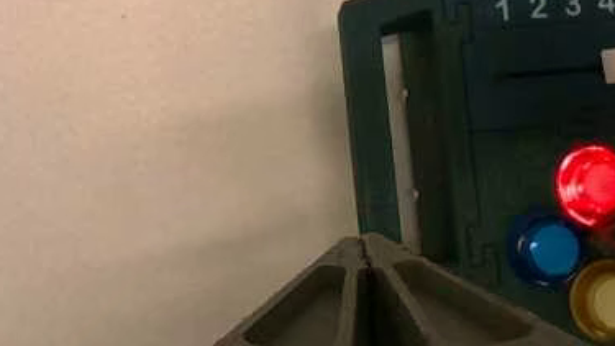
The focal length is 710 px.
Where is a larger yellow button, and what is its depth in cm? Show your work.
Position in the image: (609, 300)
Edge pixels: (609, 259), (609, 343)
Size in pixels = 343 - 259 = 84 px
Real size ≈ 3.3 cm
Depth = focal length · real size / size in pixels = 710 · 3.3 / 84 = 27.9 cm
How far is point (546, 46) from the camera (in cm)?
29.4
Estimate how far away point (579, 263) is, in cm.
28.7
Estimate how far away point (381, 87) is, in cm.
28.9
